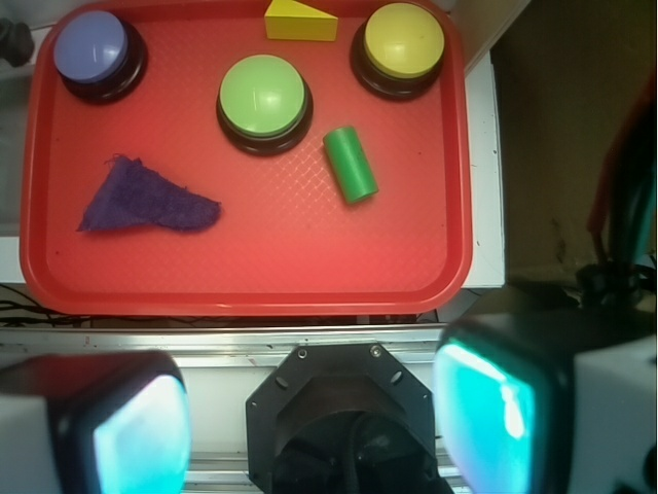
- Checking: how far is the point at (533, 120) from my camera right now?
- ~30.7 cm.
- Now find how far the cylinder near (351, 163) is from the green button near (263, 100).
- ~8.8 cm.
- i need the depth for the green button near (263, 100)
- ~27.5 cm.
